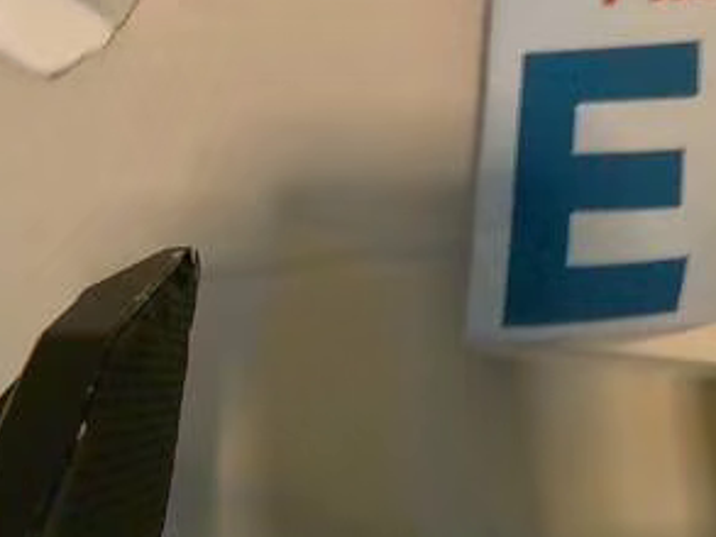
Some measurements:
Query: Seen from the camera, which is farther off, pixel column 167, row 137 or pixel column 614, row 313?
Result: Pixel column 167, row 137
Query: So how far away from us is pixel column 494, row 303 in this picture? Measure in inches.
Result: 5.1 inches
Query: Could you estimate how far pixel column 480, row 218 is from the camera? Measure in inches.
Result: 5.2 inches
